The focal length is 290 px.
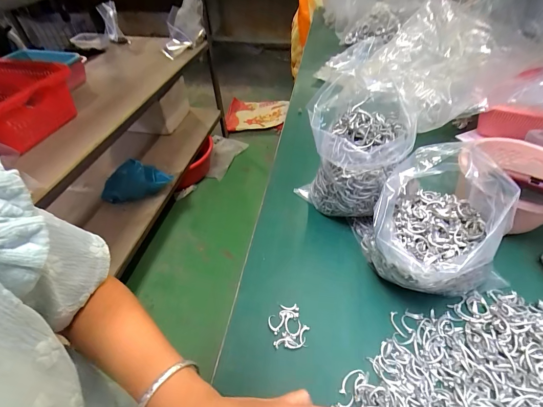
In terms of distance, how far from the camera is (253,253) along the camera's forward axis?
1.339 ft

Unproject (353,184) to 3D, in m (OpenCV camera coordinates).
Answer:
(0.102, -0.024, 0.358)

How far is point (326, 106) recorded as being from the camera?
35.2 centimetres

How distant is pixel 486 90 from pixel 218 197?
1109 mm

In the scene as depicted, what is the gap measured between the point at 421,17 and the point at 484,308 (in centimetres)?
60.3

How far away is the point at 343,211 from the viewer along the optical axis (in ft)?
1.320

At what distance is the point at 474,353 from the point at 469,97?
0.434 meters

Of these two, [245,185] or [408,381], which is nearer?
[408,381]

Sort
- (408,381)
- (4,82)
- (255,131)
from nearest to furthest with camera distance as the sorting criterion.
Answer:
(408,381) < (4,82) < (255,131)

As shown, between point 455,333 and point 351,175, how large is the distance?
20.9 centimetres

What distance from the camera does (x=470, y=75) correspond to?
0.520 meters

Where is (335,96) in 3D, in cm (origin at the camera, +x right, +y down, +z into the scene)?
(8.3, -13.7, 37.1)

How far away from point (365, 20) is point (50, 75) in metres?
0.941

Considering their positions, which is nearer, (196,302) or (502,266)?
(502,266)

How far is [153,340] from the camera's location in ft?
0.942

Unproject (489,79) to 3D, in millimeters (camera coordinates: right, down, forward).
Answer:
(383, -218, 509)

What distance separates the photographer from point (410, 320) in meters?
0.335

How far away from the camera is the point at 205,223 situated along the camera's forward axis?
4.416 ft

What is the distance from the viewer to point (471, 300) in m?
0.349

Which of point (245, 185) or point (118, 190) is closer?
point (118, 190)

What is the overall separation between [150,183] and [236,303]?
92.4cm

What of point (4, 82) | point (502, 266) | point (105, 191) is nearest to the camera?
point (502, 266)

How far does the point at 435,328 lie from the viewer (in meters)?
0.325
